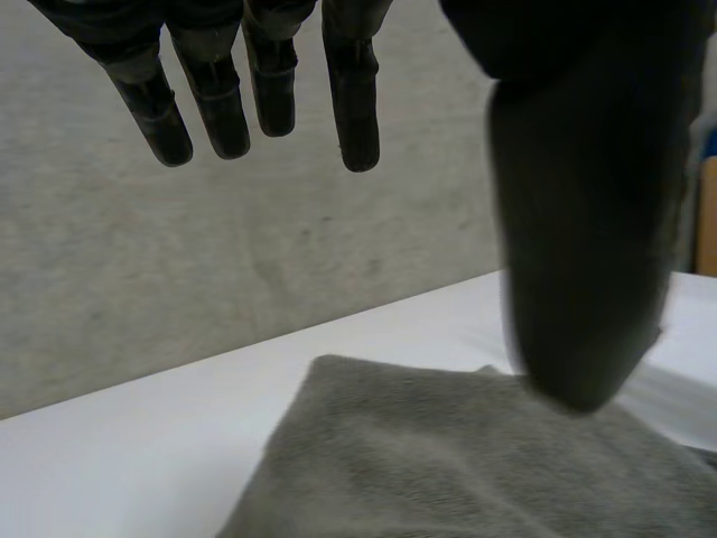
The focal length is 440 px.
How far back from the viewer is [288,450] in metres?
0.302

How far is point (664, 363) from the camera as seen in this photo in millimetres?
478

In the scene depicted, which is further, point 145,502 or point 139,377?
point 139,377

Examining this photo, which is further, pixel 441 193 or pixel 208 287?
pixel 441 193

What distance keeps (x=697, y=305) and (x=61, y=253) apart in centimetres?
83.7

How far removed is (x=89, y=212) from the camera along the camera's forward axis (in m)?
0.549

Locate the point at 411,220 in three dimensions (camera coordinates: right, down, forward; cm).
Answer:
(9.1, -9.2, 77.3)

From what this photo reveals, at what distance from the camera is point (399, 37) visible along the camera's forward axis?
70.1 centimetres

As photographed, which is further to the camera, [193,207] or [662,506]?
[193,207]

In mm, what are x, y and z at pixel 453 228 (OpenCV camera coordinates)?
(174, -83, 818)

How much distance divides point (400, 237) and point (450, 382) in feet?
1.485

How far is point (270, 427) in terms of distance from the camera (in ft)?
1.521

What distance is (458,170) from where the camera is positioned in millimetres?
801

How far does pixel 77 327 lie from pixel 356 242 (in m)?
0.414

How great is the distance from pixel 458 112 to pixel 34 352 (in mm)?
737

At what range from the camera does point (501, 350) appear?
22.68 inches

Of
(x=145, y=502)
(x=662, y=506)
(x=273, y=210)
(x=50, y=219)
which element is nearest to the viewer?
(x=662, y=506)

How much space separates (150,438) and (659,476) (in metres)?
0.454

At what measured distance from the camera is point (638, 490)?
25.3cm

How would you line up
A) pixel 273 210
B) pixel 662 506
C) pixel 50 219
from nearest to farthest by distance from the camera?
pixel 662 506 < pixel 50 219 < pixel 273 210

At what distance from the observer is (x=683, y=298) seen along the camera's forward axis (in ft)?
2.040

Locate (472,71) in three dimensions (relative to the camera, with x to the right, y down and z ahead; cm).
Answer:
(20.0, -35.8, 77.7)

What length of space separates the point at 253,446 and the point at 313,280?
316mm
